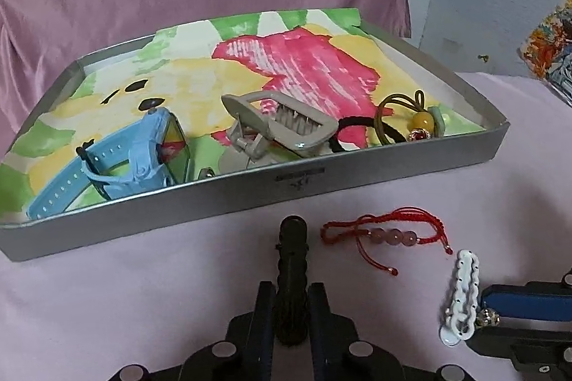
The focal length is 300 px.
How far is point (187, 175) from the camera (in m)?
0.161
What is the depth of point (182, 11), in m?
0.675
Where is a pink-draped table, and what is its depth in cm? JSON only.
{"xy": [124, 316], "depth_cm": 11.6}
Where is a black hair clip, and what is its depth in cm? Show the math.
Location: (291, 267)
Endpoints: (276, 280), (307, 281)
Size in the image = √((307 - 276)² + (281 - 280)²) = 31 px
True size ≈ 1.3 cm
Depth = focal length · true size / size in the image = 300 · 1.3 / 31 = 12.6 cm
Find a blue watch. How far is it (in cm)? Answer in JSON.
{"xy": [139, 161], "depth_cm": 12.0}
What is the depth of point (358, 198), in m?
0.163
